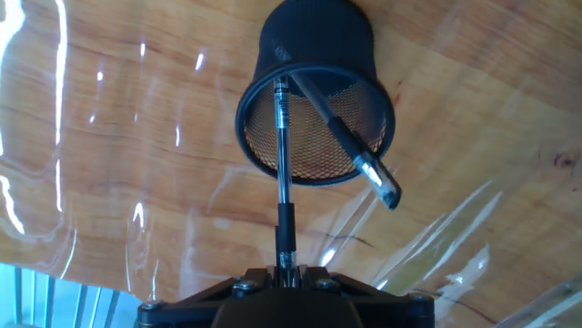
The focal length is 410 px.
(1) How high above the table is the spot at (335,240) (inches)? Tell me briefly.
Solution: Its height is 0.0 in.
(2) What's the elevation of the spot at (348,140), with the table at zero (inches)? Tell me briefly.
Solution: It's 3.6 in up.
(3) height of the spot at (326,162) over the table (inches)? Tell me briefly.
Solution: Its height is 3.3 in.
